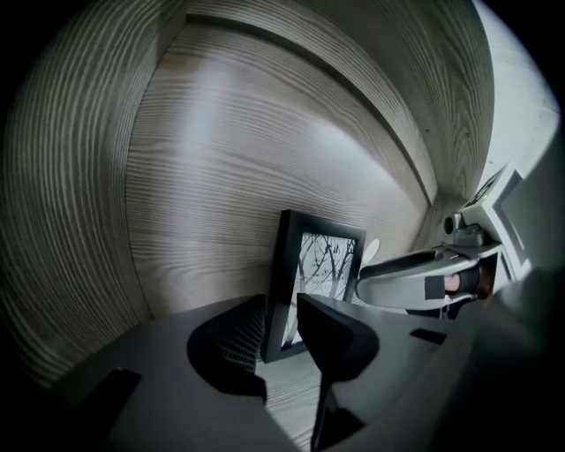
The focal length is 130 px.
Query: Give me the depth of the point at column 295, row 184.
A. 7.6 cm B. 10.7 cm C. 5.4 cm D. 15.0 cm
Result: B
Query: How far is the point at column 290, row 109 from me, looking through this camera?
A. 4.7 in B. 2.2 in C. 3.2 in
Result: C
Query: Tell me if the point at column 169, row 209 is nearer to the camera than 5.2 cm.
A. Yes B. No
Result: B
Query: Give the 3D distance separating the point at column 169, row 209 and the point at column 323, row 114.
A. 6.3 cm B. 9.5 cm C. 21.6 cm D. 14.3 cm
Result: D
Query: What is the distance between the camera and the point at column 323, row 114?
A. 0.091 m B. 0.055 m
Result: A
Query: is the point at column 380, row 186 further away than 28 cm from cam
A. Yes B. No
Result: B
